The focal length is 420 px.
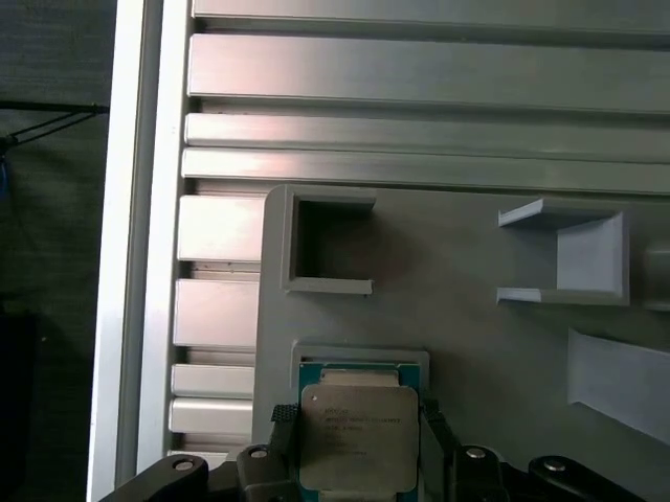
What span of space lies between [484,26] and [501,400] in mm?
178

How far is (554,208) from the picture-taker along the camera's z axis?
5.98 inches

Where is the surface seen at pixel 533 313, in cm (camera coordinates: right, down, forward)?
(9.1, 2.6, 18.8)

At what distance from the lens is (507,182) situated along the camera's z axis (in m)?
0.197

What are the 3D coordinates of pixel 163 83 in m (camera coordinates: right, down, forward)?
(-0.082, -0.084, 0.200)

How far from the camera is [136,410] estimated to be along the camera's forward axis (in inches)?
7.66

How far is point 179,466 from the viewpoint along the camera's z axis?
10.7 cm

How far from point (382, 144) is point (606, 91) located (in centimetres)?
11.3

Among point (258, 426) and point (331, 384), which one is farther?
point (258, 426)

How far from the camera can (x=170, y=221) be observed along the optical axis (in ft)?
0.646

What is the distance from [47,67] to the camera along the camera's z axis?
108.7cm

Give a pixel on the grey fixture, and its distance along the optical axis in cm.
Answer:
[471, 303], 18.8 cm

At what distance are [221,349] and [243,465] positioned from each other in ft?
0.318

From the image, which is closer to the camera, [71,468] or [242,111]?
[242,111]

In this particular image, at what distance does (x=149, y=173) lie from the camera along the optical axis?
0.200 m

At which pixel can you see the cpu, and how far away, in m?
(358, 440), 0.148 m

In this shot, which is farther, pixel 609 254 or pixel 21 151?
pixel 21 151

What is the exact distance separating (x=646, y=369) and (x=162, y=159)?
21.7cm

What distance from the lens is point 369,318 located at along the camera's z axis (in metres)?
0.187
